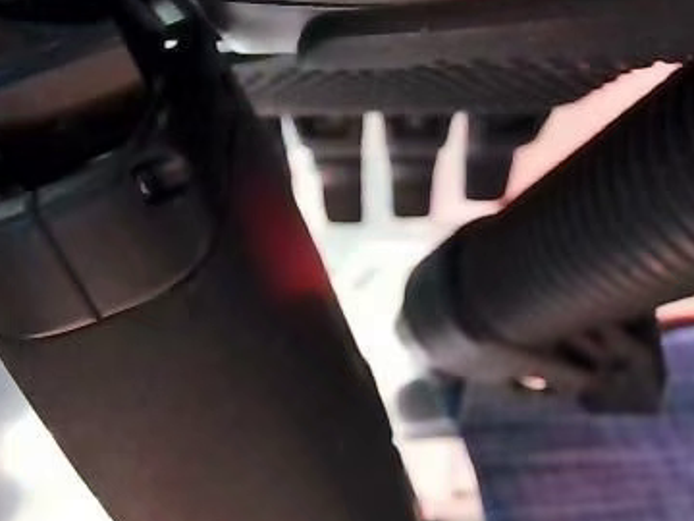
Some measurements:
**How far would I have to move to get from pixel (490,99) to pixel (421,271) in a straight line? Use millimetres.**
roughly 61 millimetres

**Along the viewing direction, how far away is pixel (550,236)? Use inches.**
roughly 4.1 inches

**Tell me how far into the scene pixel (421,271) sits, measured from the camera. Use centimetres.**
roughly 13.1 centimetres

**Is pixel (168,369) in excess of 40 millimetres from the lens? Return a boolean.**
true

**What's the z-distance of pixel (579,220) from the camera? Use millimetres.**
roughly 98 millimetres

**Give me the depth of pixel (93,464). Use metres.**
roughly 0.062 metres

